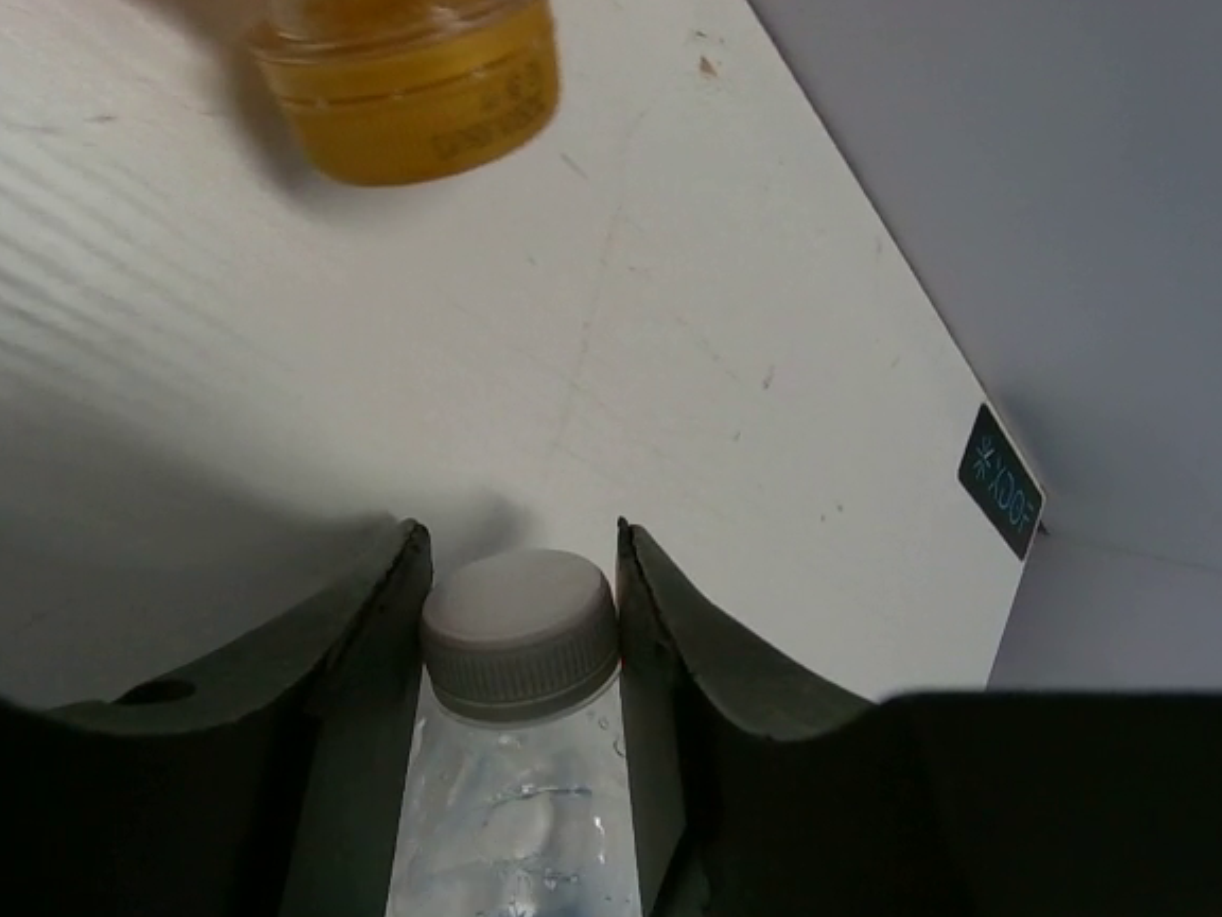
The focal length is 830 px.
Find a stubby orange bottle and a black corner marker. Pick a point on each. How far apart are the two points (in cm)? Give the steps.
Stubby orange bottle: at (397, 35), depth: about 9.6 cm
Black corner marker: at (996, 482), depth: about 35.5 cm
Difference in the image plane: about 21.6 cm
Depth difference = 35.5 - 9.6 = 25.9 cm
Total distance = sqrt(difference in the image plane^2 + depth difference^2) = sqrt(21.6^2 + 25.9^2) = 33.7 cm
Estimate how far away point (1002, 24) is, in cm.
16.9
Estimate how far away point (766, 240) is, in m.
0.211
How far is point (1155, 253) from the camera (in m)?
0.213
